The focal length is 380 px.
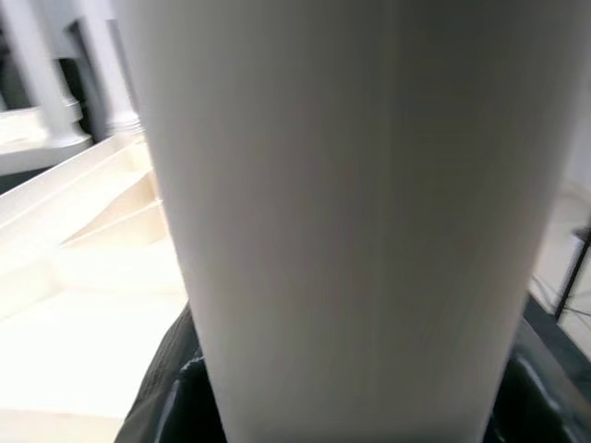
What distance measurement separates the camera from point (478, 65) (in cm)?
3.7

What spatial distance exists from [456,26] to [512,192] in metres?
0.021

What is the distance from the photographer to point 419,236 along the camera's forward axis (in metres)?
0.045

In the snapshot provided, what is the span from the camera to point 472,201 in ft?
0.142

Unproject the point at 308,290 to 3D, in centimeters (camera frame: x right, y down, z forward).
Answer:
(0.2, 1.0, 4.9)

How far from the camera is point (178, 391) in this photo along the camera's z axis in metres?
0.058

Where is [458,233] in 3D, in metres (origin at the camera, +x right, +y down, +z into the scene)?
(0.020, 0.003, 0.045)

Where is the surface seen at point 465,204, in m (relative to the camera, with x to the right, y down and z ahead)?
(0.020, -0.001, 0.043)

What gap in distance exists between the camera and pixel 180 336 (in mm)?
65

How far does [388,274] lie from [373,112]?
0.067ft

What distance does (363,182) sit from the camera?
4.2cm

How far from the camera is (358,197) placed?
0.139 ft

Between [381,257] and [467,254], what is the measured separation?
0.43 inches

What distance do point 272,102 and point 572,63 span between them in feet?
0.104

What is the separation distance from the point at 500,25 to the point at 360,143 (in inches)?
0.66

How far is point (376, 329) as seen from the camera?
5.1 centimetres

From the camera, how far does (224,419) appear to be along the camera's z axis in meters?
0.062
